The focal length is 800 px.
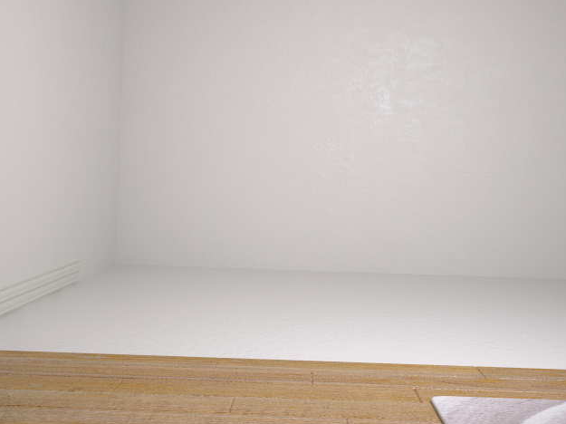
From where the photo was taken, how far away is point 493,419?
2898 mm

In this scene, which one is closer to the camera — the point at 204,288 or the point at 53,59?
the point at 53,59

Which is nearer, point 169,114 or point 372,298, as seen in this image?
point 372,298

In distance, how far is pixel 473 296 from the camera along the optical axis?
6096 mm

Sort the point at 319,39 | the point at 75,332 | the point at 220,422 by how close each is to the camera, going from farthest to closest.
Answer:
the point at 319,39 > the point at 75,332 > the point at 220,422

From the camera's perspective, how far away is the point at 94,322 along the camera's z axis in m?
4.65

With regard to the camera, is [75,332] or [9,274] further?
[9,274]

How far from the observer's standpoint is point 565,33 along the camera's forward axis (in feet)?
23.9

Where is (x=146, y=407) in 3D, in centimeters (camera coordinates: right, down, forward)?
(-49, 71, 297)

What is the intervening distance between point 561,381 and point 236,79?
15.3 ft

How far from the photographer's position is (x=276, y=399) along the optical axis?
10.3ft

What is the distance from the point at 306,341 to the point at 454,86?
3863 millimetres

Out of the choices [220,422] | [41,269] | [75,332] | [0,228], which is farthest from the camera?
[41,269]

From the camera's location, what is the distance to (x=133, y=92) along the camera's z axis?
744 cm

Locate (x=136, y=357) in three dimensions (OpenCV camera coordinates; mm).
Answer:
(-672, 665, 3752)

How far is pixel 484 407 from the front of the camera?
3.04 meters

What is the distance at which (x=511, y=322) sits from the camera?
16.4 feet

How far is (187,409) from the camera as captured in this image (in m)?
2.95

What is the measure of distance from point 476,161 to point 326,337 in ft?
11.6

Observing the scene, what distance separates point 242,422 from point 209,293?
10.1 feet

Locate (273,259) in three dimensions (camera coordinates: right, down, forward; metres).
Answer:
(-0.09, 0.44, 7.47)

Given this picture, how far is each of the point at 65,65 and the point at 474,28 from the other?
12.3 ft

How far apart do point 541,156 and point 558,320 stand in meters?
2.58
